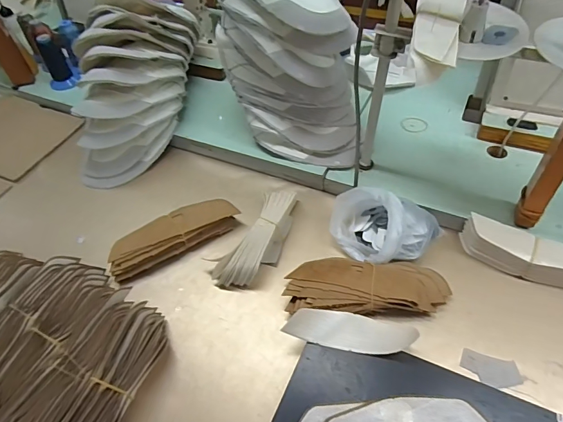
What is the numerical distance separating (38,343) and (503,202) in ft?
2.242

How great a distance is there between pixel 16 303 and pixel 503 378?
0.631 metres

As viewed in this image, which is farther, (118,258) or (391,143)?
(391,143)

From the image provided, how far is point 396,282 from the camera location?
537 mm

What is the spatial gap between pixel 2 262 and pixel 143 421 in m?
0.324

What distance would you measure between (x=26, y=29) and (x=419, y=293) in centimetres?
104.5

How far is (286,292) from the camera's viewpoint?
55.2cm

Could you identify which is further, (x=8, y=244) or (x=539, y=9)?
(x=8, y=244)

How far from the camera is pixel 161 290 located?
1.959 feet

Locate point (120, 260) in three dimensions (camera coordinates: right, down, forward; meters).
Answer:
(-0.243, 0.075, 0.601)

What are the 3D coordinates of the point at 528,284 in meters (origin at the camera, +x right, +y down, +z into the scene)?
(0.347, 0.103, 0.558)

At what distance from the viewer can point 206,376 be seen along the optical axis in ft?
1.675

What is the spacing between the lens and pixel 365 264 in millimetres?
563

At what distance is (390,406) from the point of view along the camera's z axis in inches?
17.65

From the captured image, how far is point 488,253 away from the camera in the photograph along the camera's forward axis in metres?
0.569

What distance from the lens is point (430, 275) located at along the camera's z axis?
1.787 feet

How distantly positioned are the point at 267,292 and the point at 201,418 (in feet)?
0.605

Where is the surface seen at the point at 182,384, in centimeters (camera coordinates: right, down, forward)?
(-12.7, 22.2, 50.8)

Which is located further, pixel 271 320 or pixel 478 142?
pixel 478 142

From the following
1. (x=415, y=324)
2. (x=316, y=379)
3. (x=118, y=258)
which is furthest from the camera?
(x=118, y=258)

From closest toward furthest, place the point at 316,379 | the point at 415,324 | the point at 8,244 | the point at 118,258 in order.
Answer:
1. the point at 316,379
2. the point at 415,324
3. the point at 118,258
4. the point at 8,244

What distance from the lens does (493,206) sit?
0.618 m

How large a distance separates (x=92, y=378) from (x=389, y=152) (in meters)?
0.568
